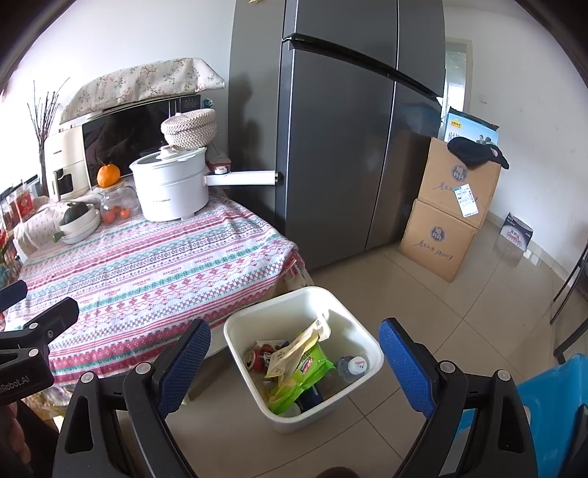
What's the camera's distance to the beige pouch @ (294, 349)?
Maybe 36.4 centimetres.

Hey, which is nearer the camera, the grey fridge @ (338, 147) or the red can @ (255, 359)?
The red can, by the look of it.

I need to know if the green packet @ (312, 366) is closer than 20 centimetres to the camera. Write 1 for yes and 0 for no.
0

